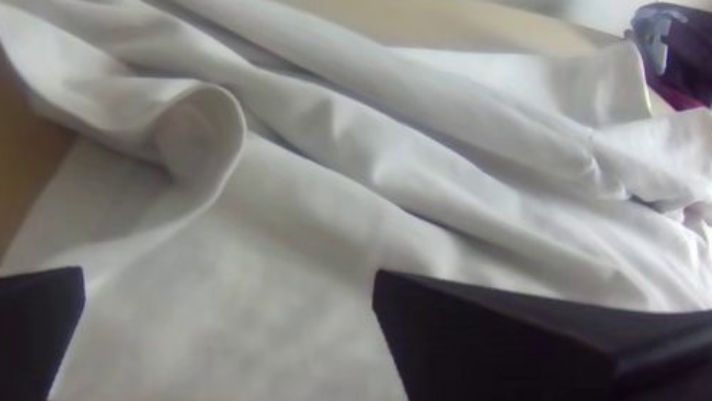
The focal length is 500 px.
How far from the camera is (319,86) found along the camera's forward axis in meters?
0.231

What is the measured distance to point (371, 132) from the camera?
23.8 cm

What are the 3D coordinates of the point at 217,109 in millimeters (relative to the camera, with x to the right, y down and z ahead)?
(-54, -36, 188)

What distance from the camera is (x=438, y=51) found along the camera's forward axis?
0.372 metres

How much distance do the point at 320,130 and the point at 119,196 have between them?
0.312 feet

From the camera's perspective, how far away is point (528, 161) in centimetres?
29.0

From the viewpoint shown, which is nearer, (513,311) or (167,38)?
(513,311)

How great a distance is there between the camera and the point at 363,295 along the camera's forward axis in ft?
0.654

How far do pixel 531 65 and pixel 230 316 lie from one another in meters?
0.369

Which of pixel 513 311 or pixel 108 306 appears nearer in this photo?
pixel 513 311

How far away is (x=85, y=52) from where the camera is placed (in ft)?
0.642

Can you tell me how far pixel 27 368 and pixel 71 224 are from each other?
0.113 metres

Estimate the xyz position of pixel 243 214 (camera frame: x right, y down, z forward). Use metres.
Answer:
(-0.046, 0.006, 0.198)

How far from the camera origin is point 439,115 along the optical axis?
0.273 metres

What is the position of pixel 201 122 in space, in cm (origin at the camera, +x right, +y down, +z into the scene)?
(-6.1, -3.1, 18.8)

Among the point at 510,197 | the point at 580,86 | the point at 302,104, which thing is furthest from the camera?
the point at 580,86

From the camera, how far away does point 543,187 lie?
0.299m

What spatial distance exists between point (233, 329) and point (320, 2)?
296 millimetres

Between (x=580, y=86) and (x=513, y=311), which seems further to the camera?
(x=580, y=86)

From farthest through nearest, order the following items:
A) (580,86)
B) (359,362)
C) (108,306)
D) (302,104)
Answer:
(580,86)
(302,104)
(359,362)
(108,306)

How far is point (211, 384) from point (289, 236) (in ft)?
0.230

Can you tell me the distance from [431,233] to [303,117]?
0.079 metres

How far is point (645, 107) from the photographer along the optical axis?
0.397 metres
